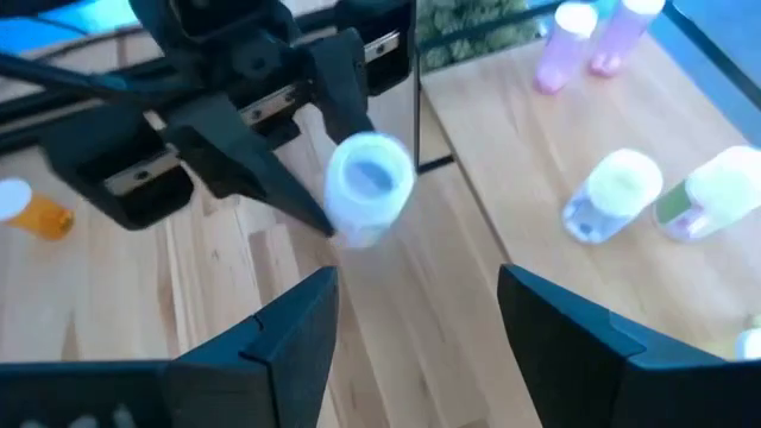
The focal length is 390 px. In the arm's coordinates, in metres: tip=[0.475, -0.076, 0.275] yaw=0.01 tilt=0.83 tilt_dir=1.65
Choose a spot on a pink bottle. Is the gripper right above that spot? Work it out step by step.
Pink bottle: at (561, 60)
Going straight down, the gripper lands at: (423, 369)
Error right in the picture: about 0.104 m
Error up in the picture: about 0.186 m
Picture right, in the arm's axes = (cos(yaw), sin(yaw)) = (cos(0.01), sin(0.01)) = (1.000, 0.010)
Picture up, in the arm's axes = (-sin(yaw), cos(yaw)) = (-0.010, 1.000)
Move = error right * picture right + error up * picture up = 0.104 * (1.000, 0.010) + 0.186 * (-0.010, 1.000) = (0.102, 0.187) m
Target = tip + move = (0.475, -0.076) + (0.102, 0.187) = (0.577, 0.111) m
Distance to move = sqrt(0.102^2 + 0.187^2) = 0.213 m
Lined up (within 0.02 m)? 0.213 >= 0.02, so no
